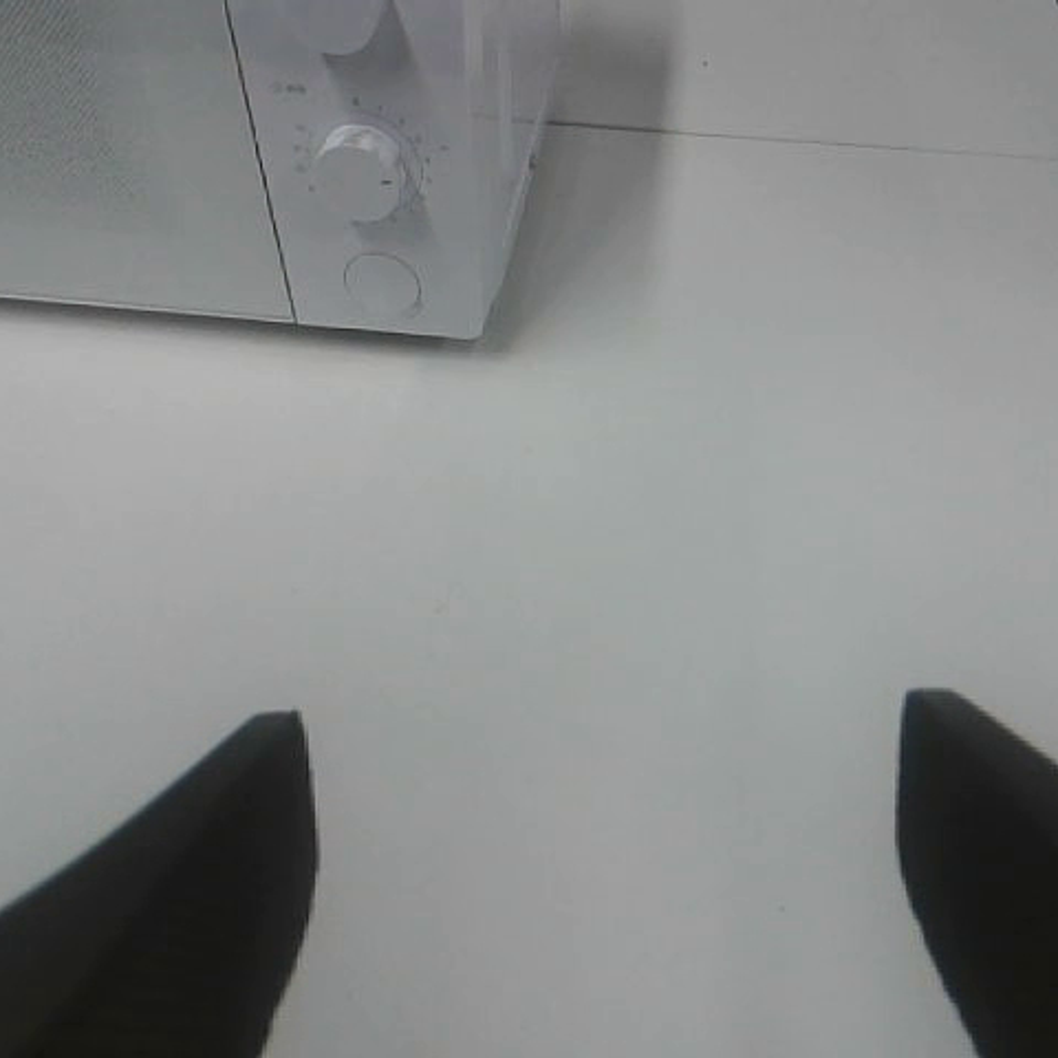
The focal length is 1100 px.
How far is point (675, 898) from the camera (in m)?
0.36
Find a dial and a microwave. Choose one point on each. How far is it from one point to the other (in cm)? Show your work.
Dial: pixel (362, 166), depth ≈ 45.0 cm
Microwave: pixel (314, 164), depth ≈ 47.1 cm
Difference in the image plane ≈ 2.6 cm
Depth difference = 47.1 - 45.0 = 2.1 cm
Total distance = √(difference in the image plane² + depth difference²) = √(2.6² + 2.1²) = 3.3 cm
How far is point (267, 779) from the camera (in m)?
0.10
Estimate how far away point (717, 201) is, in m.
0.65
